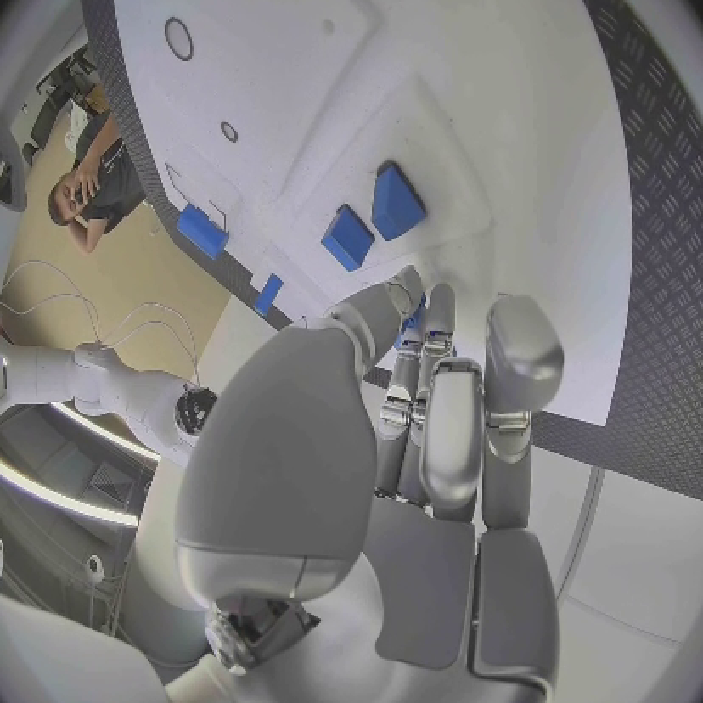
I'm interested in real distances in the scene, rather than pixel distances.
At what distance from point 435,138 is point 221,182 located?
164 mm

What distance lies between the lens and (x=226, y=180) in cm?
14.8

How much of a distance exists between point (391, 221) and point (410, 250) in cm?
3.4

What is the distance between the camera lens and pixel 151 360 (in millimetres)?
1228

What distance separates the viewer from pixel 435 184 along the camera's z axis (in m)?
0.07

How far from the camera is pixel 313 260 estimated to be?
18.3 cm

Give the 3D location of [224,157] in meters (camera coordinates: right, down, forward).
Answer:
(-0.085, -0.105, 0.121)

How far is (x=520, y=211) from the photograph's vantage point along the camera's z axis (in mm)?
64

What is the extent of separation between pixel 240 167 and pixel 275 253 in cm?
8.2

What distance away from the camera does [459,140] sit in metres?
0.06

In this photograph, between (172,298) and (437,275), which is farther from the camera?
(172,298)

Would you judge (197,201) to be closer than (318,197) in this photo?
No

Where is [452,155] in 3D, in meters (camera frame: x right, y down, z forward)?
(0.033, -0.053, 0.062)

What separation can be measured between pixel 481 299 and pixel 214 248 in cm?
27.0

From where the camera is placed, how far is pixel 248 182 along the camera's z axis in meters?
0.13

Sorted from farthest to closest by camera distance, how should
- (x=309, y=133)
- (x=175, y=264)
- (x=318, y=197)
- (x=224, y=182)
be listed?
(x=175, y=264) → (x=224, y=182) → (x=318, y=197) → (x=309, y=133)

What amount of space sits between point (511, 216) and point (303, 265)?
0.17 metres

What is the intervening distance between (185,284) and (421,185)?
1746 millimetres

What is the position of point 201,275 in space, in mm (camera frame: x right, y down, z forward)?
(-1038, -427, 1371)

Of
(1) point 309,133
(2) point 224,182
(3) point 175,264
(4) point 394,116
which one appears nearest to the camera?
(4) point 394,116

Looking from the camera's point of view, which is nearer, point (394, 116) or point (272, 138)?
point (394, 116)

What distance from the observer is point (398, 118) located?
0.198ft

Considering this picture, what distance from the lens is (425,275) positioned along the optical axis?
0.417 feet
